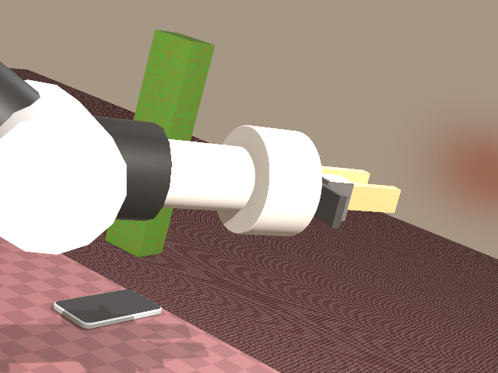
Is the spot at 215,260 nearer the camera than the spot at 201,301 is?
no

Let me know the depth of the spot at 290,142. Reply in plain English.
Approximately 0.58 meters.

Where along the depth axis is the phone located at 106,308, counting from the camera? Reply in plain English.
I'd say 1.14 meters.

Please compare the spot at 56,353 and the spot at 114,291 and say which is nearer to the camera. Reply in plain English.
The spot at 56,353 is closer.

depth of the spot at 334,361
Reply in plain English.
Somewhere near 3.05 meters.

